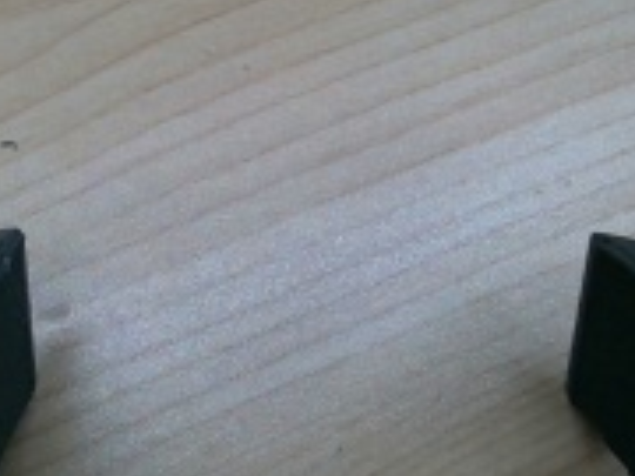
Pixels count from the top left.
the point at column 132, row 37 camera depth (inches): 5.3
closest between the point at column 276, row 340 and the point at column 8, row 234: point at column 8, row 234
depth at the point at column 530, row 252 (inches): 4.9
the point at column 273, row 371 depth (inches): 4.3
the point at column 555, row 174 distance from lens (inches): 5.1
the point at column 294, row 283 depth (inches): 4.6
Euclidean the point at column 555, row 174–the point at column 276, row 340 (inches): 2.2
